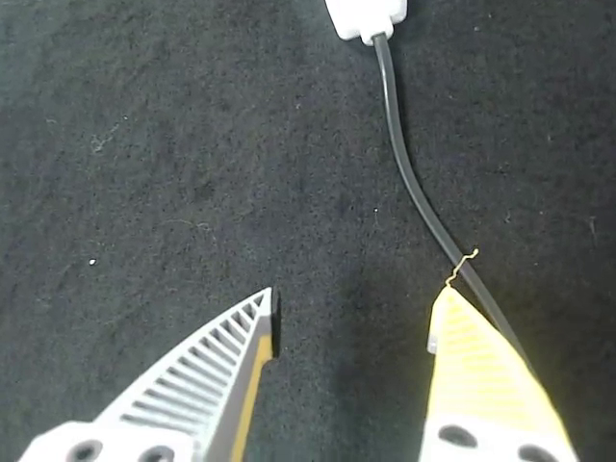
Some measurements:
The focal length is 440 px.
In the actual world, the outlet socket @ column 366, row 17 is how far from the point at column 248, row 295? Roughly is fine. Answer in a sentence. Between the outlet socket @ column 366, row 17 and the point at column 248, row 295, the distance is 11 centimetres.
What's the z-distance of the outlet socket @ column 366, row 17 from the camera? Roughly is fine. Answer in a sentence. The outlet socket @ column 366, row 17 appears at a camera distance of 17 centimetres.
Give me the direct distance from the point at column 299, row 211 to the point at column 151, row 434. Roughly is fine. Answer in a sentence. Measured point to point, the point at column 299, row 211 and the point at column 151, row 434 are 11 centimetres apart.
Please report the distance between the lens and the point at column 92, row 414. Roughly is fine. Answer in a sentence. The camera is separated from the point at column 92, row 414 by 17 centimetres.
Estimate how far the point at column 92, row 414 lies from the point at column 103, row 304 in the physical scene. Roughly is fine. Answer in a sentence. The segment joining the point at column 103, row 304 and the point at column 92, row 414 has a length of 4 centimetres.
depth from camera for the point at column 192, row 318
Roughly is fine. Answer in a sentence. The point at column 192, row 318 is at a depth of 17 centimetres.
